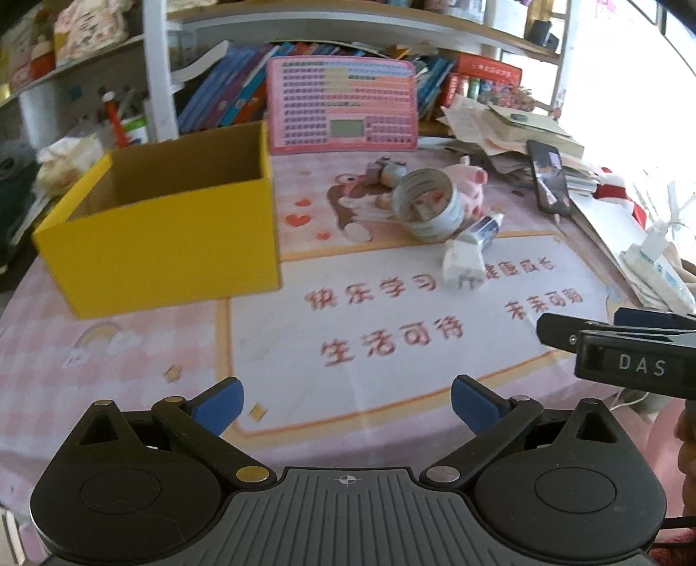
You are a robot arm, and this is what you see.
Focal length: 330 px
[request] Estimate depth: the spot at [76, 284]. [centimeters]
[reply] 23.9 centimetres.
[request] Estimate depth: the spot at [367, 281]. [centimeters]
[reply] 33.7 centimetres.
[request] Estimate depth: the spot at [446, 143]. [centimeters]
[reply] 69.0 centimetres.
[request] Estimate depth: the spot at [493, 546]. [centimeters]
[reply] 3.8 centimetres.
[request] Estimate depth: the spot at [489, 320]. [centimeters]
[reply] 30.6 centimetres.
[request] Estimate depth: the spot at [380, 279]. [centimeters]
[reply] 34.0 centimetres.
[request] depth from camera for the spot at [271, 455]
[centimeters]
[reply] 20.4 centimetres.
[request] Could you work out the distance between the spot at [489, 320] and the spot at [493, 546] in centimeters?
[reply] 29.3 centimetres.
